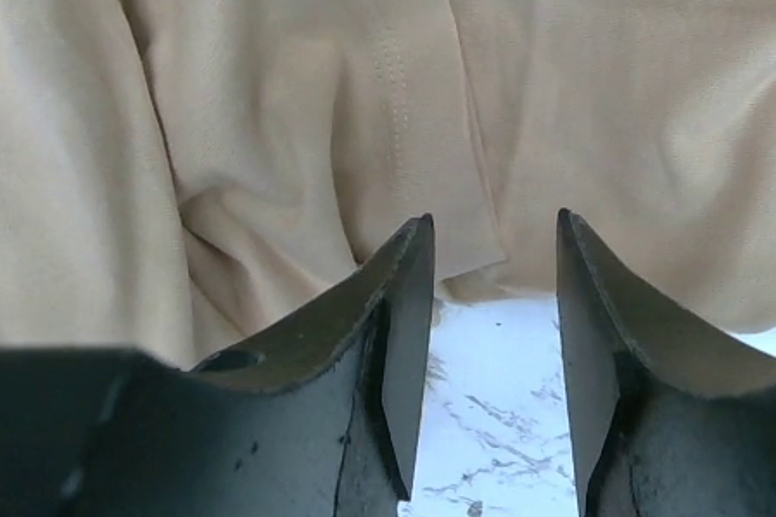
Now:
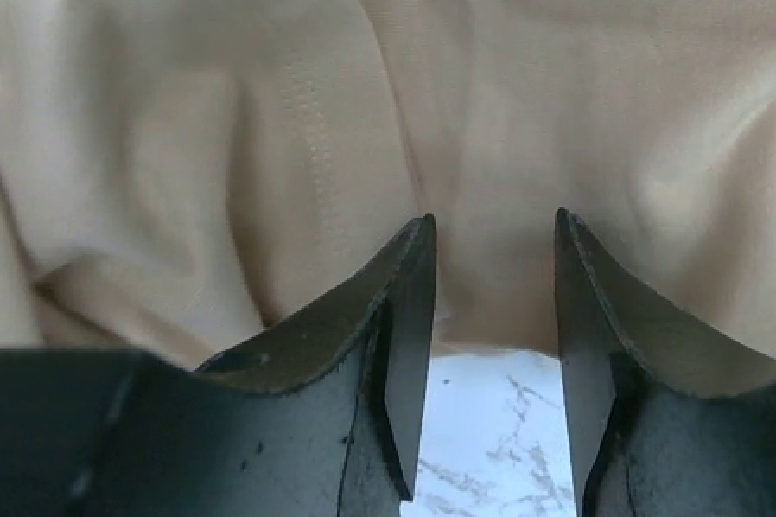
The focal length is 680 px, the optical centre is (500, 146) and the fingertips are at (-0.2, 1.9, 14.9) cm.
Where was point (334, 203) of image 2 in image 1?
[408, 157]
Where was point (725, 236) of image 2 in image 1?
[741, 185]
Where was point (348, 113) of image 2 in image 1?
[430, 79]
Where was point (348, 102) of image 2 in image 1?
[431, 70]
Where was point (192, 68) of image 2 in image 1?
[312, 36]
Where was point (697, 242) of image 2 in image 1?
[718, 190]
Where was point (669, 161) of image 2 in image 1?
[695, 120]
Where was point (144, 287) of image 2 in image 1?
[260, 215]
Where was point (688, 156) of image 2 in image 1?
[711, 116]
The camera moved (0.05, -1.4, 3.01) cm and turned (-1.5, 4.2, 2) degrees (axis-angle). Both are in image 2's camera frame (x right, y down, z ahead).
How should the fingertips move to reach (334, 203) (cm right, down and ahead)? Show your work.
In image 1: (408, 157)
Lens distortion: small
Corrected for the turn = (408, 157) rotated by (1.5, -4.2, -2) degrees = (357, 143)
Disparity in y = 143 − 203 = -60 px
Pixels from centre = 143 − 146 = -3 px
Depth = (focal length × move down − pixels from centre × move ahead) / disparity = (680 × (-1.4) − (-3) × 3.01) / (-60) = (-952 − (-9.03)) / (-60) = -942.97 / (-60) = 15.7 cm
Right of the camera = (x − centre x) × depth / focal length = (334 − 500) × 15.7 / 680 = -3.8 cm
Down from the camera = (y − centre y) × depth / focal length = (203 − 146) × 15.7 / 680 = 1.3 cm
From the fingertips = (right, down, depth) − fingertips = (-3.8, 1.3, 15.7) − (-0.2, 1.9, 14.9) = (-3.6, -0.6, 0.8) cm
Would the fingertips close on that exact spot? maybe
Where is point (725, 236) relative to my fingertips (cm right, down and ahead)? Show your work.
In image 1: (741, 185)
Lens distortion: small
Corrected for the turn = (741, 185) rotated by (1.5, -4.2, -2) degrees = (687, 159)
Disparity in y = 159 − 236 = -77 px
Pixels from centre = 159 − 146 = 13 px
Depth = (focal length × move down − pixels from centre × move ahead) / disparity = (680 × (-1.4) − 13 × 3.01) / (-77) = (-952 − 39.13) / (-77) = -991.13 / (-77) = 12.9 cm
Right of the camera = (x − centre x) × depth / focal length = (725 − 500) × 12.9 / 680 = 4.3 cm
Down from the camera = (y − centre y) × depth / focal length = (236 − 146) × 12.9 / 680 = 1.7 cm
From the fingertips = (right, down, depth) − fingertips = (4.3, 1.7, 12.9) − (-0.2, 1.9, 14.9) = (4.5, -0.2, -2.0) cm
Would the fingertips close on that exact spot? maybe
